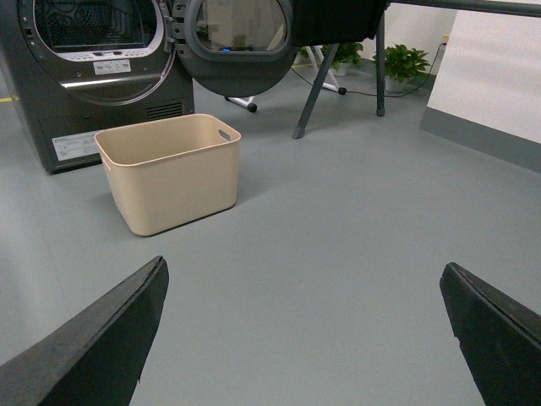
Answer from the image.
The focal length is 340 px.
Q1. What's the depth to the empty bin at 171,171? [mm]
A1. ~893 mm.

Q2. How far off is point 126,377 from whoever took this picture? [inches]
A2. ~3.1 in.

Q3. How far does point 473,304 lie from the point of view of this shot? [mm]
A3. ~85 mm.

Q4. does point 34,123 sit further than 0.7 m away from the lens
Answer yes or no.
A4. Yes.

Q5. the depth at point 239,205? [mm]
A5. ~1133 mm.

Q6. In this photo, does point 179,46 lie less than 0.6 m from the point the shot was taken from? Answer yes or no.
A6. No.

